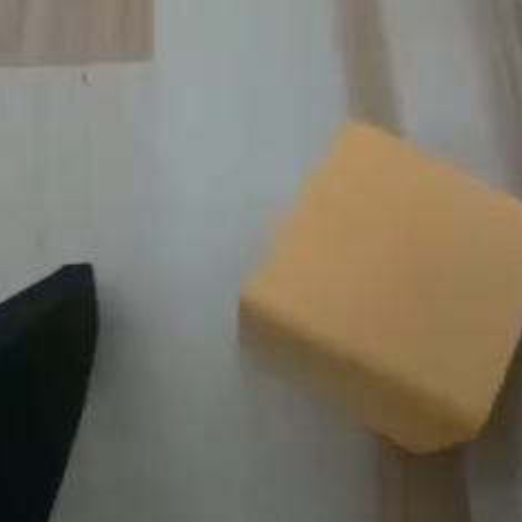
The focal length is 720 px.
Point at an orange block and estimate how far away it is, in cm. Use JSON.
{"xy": [396, 287], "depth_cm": 8.5}
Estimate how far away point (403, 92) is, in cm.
13.0
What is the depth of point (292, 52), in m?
0.133
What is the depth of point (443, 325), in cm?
8.3
